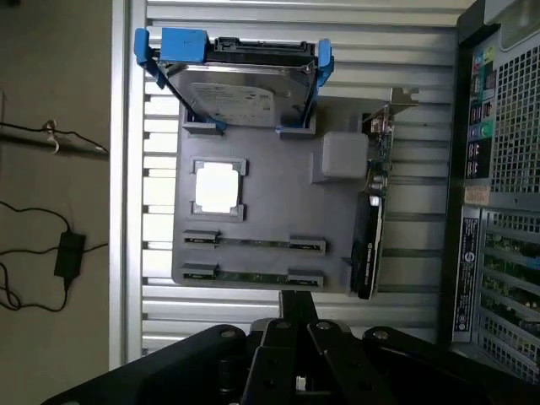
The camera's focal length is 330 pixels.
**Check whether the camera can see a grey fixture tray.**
yes

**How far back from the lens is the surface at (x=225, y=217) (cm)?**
34.3 cm

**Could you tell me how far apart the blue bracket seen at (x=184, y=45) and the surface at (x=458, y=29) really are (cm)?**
28.7 cm

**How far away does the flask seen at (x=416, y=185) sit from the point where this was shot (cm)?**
I don't see a flask.

